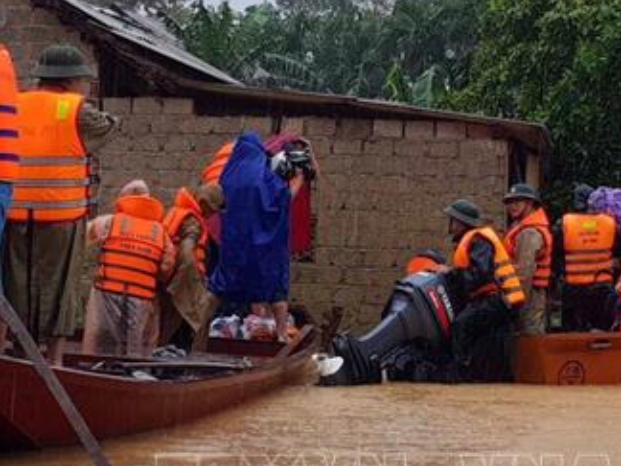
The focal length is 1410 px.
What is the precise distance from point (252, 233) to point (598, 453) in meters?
3.79

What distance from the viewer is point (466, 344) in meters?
9.84

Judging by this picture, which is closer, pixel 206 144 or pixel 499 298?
pixel 499 298

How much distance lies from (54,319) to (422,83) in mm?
15408

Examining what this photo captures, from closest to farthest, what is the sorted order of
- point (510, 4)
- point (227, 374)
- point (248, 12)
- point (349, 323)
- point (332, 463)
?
point (332, 463)
point (227, 374)
point (349, 323)
point (510, 4)
point (248, 12)

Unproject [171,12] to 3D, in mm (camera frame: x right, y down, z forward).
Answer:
(-3398, -5404, 34793)

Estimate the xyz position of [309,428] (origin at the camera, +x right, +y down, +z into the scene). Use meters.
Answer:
(0.00, 1.00, 7.18)

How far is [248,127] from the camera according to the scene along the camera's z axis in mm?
13705

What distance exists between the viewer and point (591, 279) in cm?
1094

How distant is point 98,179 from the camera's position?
13925 millimetres

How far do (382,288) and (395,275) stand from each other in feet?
0.59

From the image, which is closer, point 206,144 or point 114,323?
point 114,323

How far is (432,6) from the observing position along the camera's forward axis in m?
29.3

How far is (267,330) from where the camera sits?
396 inches

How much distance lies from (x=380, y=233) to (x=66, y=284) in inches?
282

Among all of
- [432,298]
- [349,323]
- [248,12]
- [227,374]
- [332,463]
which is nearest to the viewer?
[332,463]

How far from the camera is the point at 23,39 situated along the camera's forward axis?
14.2m

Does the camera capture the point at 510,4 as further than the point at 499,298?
Yes

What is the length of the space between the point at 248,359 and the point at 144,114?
17.4ft

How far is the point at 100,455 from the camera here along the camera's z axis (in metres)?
5.29

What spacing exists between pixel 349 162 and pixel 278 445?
716 centimetres

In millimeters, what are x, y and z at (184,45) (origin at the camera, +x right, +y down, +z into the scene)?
(-1892, -2839, 21431)

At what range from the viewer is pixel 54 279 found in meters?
6.46
